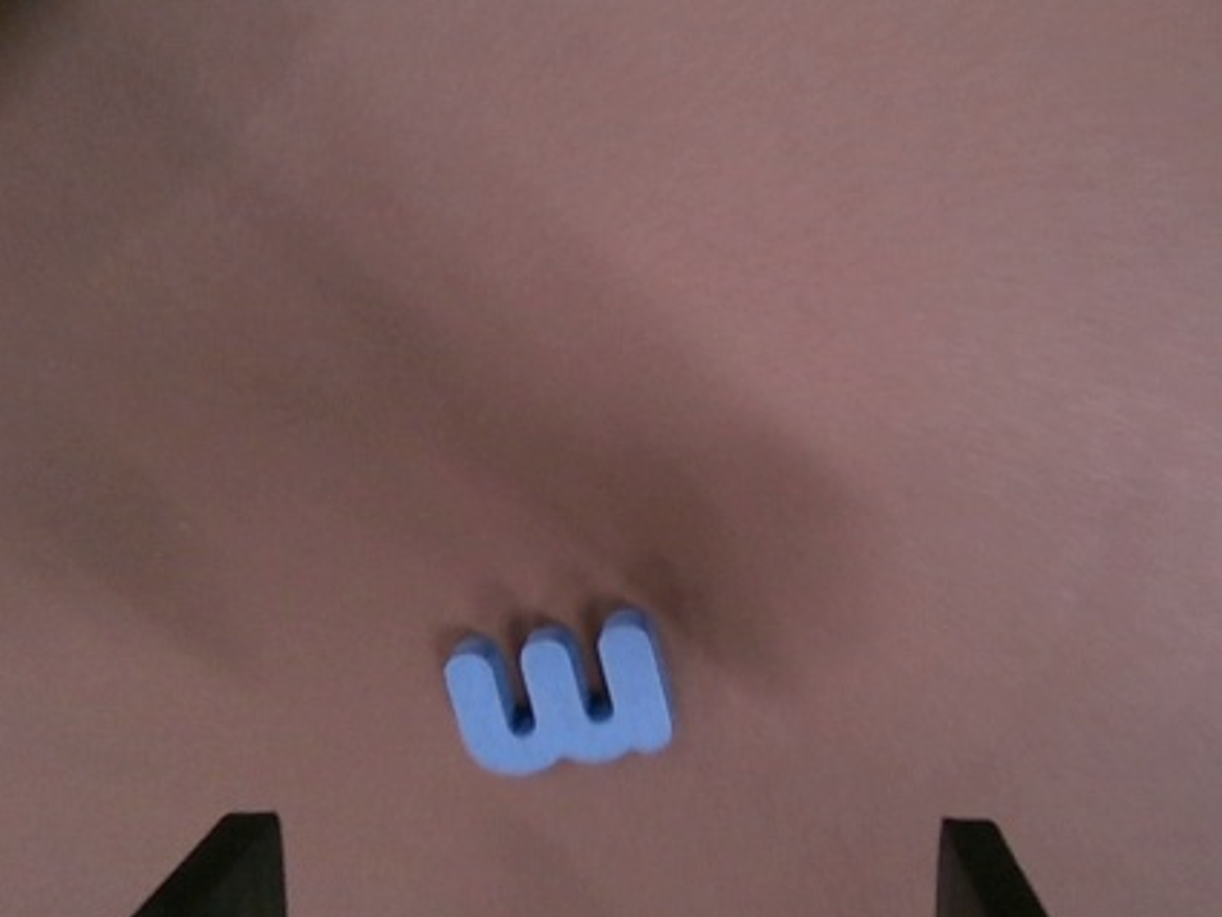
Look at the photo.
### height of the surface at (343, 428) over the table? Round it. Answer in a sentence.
Measured up from the table, the surface at (343, 428) is at 0 inches.

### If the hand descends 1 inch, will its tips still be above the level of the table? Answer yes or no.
yes

